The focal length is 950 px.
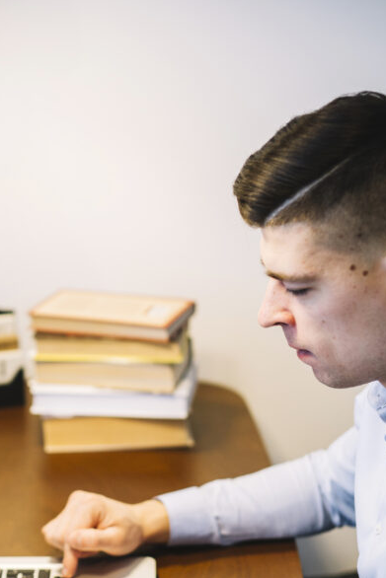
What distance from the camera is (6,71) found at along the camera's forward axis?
72.7 inches

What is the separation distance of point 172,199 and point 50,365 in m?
0.45

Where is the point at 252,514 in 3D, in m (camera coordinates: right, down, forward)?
(0.08, 0.32, 1.34)

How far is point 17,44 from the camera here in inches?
72.2

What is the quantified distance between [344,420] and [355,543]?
281 millimetres

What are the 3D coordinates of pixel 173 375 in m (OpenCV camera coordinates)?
(-0.03, 0.15, 1.63)

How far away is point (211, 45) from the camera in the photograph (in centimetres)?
185

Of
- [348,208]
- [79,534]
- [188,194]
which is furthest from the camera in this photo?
[188,194]

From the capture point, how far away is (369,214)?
1033 mm

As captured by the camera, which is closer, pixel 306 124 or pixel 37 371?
pixel 306 124

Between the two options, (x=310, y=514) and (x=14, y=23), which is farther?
(x=14, y=23)

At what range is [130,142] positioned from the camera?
1.88m

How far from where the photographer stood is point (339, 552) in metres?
2.09

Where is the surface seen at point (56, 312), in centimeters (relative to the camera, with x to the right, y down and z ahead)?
(-24, 4, 165)

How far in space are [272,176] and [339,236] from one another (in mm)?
105

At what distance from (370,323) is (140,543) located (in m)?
0.47

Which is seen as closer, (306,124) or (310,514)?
(306,124)

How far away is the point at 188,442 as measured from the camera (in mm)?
1654

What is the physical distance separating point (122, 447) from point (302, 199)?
734mm

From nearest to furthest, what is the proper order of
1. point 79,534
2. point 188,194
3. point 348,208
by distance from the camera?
1. point 348,208
2. point 79,534
3. point 188,194

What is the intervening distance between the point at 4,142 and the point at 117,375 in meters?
0.55

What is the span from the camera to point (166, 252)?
1934mm

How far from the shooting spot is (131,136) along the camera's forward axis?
188 centimetres
